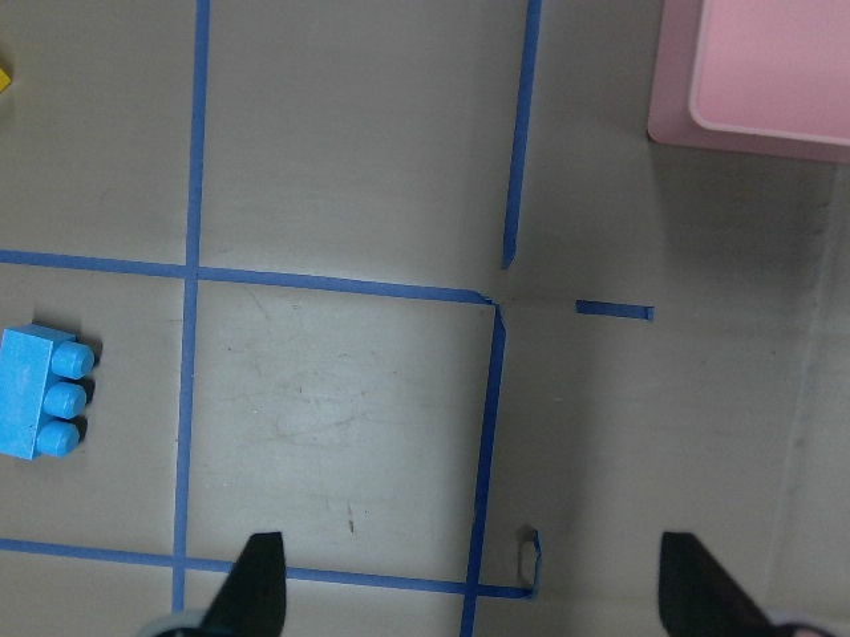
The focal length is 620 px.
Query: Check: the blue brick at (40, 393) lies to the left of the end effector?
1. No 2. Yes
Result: 2
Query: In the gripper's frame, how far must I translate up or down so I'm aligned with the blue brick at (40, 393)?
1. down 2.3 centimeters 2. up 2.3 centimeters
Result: 1
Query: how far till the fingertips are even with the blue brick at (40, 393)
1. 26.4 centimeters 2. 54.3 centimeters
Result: 1
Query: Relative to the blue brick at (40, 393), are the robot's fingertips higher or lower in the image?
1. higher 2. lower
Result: 2
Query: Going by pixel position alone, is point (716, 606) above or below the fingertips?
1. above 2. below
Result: 2
